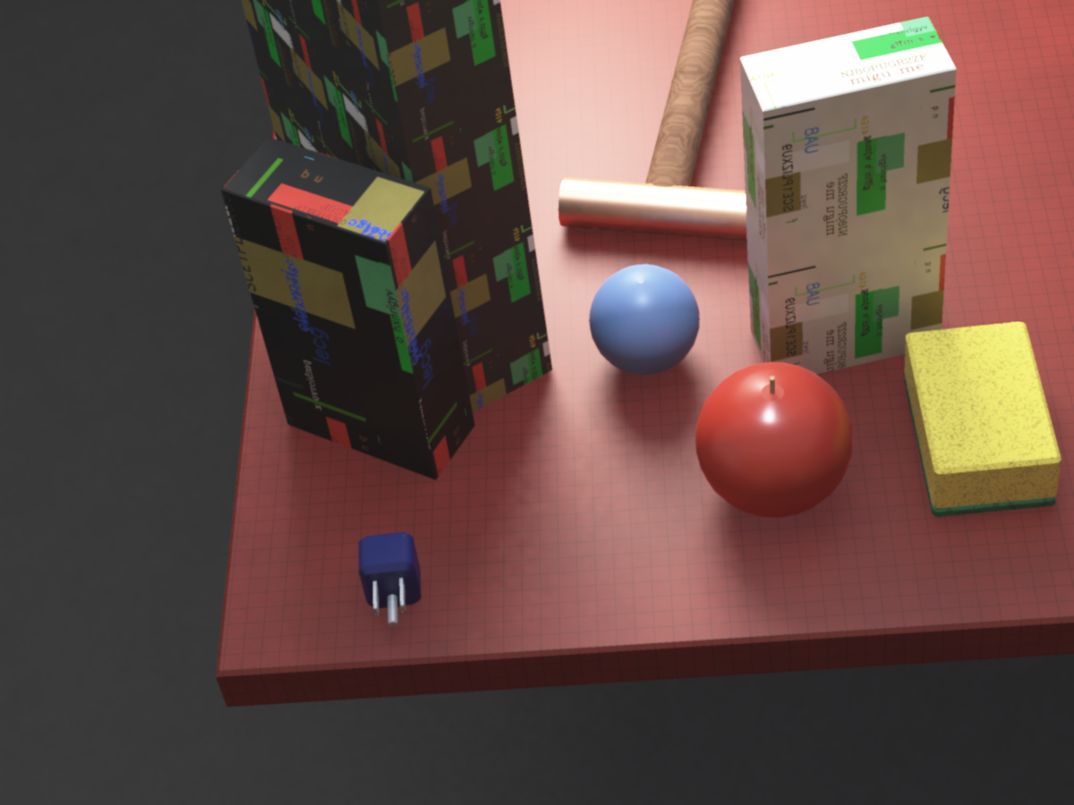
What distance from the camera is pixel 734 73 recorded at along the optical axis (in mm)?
1293

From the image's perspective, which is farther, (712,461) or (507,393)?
(507,393)

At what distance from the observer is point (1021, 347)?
3.554 ft

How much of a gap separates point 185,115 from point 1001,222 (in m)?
1.68

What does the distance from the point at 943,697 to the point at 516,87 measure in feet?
3.14

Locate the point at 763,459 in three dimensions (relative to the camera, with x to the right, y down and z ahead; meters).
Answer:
(0.106, 0.026, 1.026)

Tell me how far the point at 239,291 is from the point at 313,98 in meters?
1.42

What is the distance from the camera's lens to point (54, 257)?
2562mm

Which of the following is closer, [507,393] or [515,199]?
[515,199]

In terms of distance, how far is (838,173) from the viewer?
1.03m

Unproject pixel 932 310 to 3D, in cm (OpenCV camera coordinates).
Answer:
(20.0, -4.6, 111.4)

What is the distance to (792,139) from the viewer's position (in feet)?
3.31

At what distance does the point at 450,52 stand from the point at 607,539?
25.5cm

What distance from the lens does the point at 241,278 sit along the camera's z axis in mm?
2507

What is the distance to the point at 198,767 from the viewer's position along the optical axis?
207.9cm

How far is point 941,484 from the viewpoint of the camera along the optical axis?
3.427 ft

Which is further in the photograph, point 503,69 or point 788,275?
point 788,275

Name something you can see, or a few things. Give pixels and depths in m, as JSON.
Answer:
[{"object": "hammer", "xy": [670, 155], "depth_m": 1.215}, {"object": "box", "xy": [847, 193], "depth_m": 1.040}]
